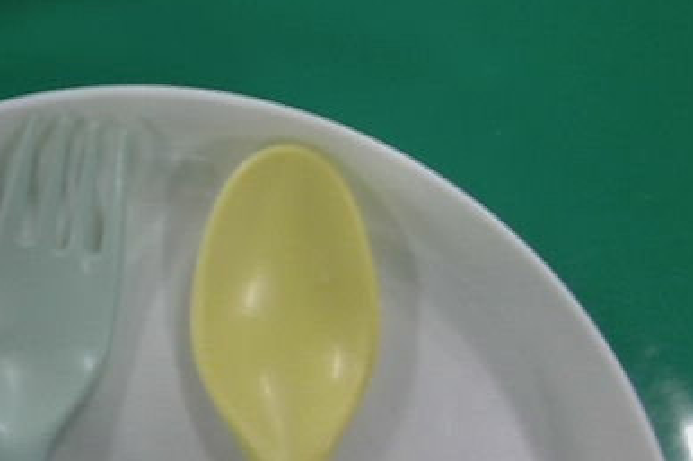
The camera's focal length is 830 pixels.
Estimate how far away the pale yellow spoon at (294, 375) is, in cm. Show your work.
True span ≈ 3.0 cm
Edge pixels: (200, 375), (370, 375)
Span in pixels = 370 − 200 = 170 px
Distance = focal length × true span / span in pixels = 830 × 3.0 / 170 = 14.6 cm
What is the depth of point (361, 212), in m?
0.149
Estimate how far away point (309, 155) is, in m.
0.144
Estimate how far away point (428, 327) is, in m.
0.154
